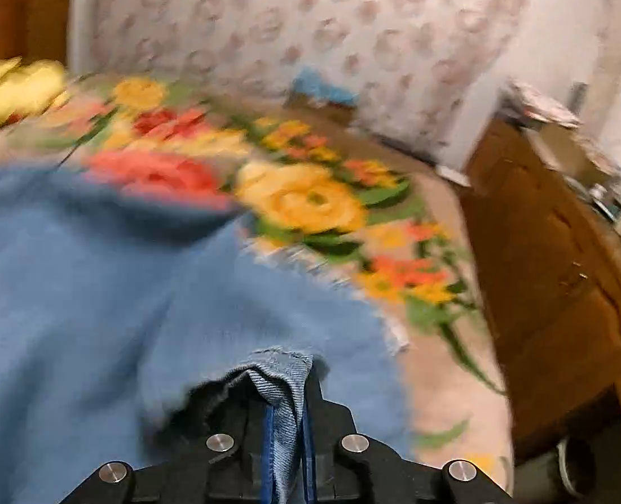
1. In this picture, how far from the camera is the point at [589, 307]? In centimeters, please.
85.3cm
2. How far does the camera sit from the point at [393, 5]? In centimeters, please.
140.4cm
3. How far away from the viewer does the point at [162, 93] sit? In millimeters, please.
1087mm
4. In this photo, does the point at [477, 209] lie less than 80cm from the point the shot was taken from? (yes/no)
No
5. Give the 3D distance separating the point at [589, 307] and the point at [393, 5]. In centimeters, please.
153.6cm
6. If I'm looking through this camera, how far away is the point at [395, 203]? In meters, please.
1.002m
